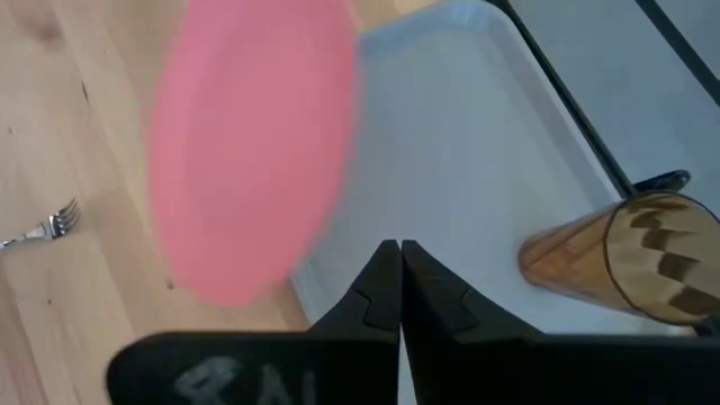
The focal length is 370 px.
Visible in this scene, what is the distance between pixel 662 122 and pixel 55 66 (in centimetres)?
182.0

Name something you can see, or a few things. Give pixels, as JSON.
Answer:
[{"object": "cup", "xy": [613, 253]}]

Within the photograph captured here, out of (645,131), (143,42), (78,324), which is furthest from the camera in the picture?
(645,131)

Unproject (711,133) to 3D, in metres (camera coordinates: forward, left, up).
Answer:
(1.388, -1.370, 0.273)

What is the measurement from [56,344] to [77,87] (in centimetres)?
28.6

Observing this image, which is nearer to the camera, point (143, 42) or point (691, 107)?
point (143, 42)

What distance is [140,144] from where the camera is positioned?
40.9cm

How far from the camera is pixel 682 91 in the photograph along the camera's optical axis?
1.418m

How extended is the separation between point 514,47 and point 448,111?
0.363 feet

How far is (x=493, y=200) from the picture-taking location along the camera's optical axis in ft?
1.344

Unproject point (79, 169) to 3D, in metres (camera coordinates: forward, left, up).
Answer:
(0.401, 0.307, 0.039)

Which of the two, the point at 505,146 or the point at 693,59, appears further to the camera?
the point at 693,59

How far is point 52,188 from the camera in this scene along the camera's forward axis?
39.6 cm

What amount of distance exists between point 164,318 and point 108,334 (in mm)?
58

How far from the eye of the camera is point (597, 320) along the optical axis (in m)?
0.388

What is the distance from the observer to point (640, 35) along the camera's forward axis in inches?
57.60

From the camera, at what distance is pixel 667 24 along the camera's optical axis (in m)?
1.478

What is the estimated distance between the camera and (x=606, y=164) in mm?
407
